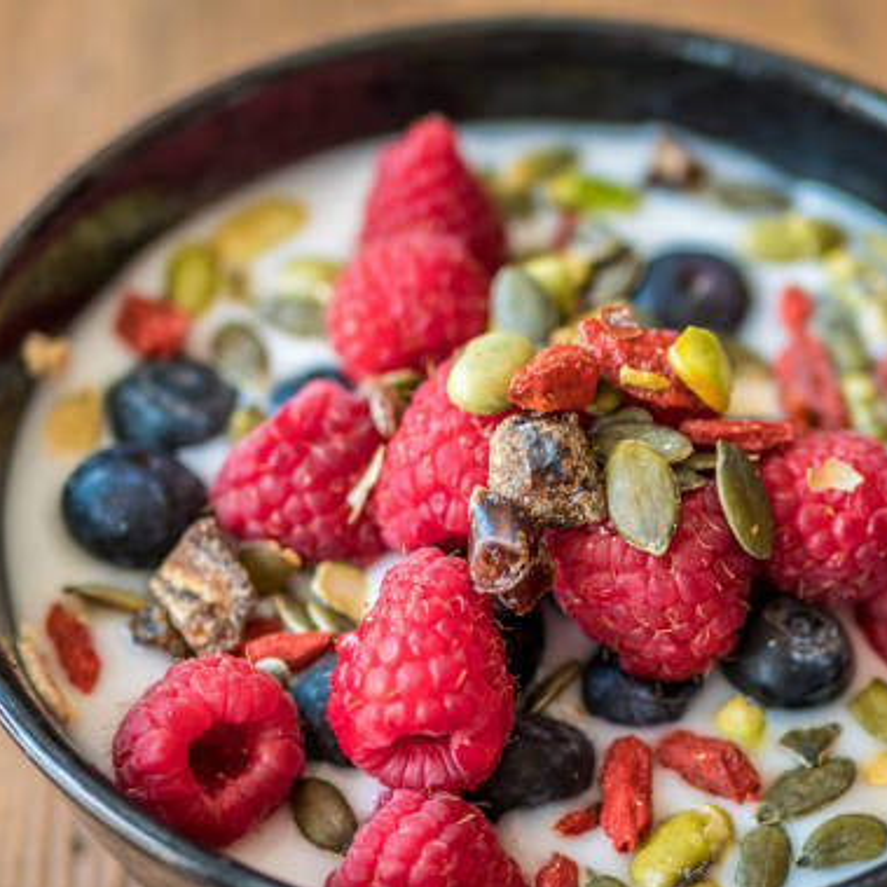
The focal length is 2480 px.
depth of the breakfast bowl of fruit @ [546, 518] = 23.8 centimeters.
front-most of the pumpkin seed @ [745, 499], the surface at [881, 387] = The pumpkin seed @ [745, 499].
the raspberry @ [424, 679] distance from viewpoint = 23.1 centimeters.
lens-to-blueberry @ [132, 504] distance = 26.0 centimeters.
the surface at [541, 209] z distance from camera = 30.3 centimeters.
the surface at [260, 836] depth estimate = 24.4 centimeters.
